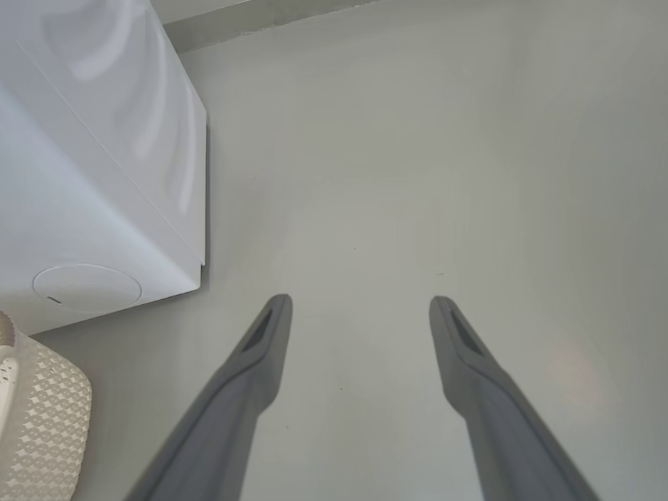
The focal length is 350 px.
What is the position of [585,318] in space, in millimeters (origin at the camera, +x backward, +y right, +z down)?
(-358, 263, 72)

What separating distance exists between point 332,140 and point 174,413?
0.443 metres

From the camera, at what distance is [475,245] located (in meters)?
0.428

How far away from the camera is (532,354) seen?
0.349 meters

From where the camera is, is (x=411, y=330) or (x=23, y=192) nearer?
(x=23, y=192)

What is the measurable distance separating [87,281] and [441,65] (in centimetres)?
65.1

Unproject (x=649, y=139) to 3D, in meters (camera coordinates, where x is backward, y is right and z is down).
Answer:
(-0.467, 0.443, -0.156)

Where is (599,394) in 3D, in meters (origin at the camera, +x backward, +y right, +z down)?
(-0.317, 0.248, 0.135)

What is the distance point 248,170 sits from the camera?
0.582m

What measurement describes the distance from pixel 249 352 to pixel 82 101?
0.325 m

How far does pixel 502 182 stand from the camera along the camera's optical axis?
1.550 feet

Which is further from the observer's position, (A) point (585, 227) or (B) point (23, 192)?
(A) point (585, 227)

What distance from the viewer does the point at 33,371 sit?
33.1 cm

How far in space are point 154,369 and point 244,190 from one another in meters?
0.280

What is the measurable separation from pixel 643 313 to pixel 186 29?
39.00 inches

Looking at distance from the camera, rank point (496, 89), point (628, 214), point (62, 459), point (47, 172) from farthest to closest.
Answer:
point (496, 89) > point (628, 214) > point (62, 459) > point (47, 172)

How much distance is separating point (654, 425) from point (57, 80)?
57.4 cm

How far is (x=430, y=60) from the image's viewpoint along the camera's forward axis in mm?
659

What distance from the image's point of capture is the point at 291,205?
20.46 inches

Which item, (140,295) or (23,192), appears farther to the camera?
(140,295)

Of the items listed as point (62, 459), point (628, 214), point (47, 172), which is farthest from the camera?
point (628, 214)

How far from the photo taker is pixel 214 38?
2.748 feet

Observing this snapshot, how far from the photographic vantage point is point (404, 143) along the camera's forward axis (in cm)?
54.6
